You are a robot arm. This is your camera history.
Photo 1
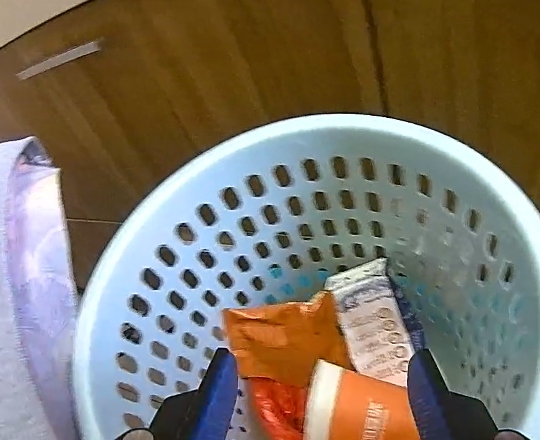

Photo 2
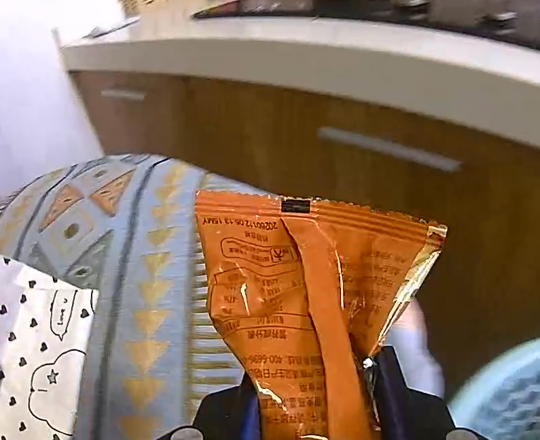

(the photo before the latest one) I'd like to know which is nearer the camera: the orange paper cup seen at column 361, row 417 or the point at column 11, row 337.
the point at column 11, row 337
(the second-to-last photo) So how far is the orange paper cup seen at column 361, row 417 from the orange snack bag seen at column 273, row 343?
3.8 inches
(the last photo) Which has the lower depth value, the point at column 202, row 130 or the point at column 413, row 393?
the point at column 413, row 393
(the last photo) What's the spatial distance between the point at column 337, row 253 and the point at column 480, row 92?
9.2 inches
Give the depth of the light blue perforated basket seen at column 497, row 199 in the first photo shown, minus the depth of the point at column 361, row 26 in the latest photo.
-7.3 inches
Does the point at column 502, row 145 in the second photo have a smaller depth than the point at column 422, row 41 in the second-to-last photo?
no
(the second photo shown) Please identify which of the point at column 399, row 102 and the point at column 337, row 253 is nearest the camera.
the point at column 337, row 253
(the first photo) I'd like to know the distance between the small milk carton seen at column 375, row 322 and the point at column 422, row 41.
8.5 inches
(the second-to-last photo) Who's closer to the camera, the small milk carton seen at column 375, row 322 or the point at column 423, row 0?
the point at column 423, row 0
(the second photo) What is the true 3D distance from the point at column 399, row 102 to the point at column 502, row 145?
3.7 inches
